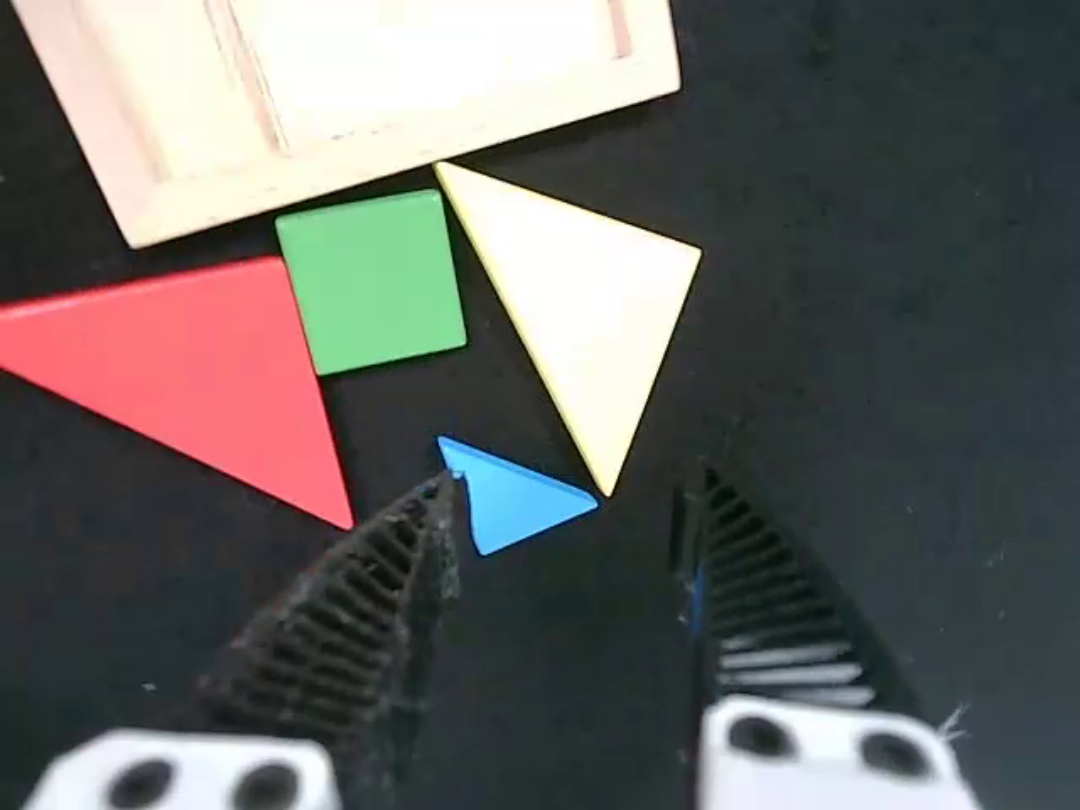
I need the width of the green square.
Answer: Roughly 35 mm.
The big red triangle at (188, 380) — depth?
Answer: 166 mm from the camera.
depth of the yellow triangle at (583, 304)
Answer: About 187 mm from the camera.
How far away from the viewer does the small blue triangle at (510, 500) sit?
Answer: It's about 197 mm away.
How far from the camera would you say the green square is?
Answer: 170 mm from the camera.
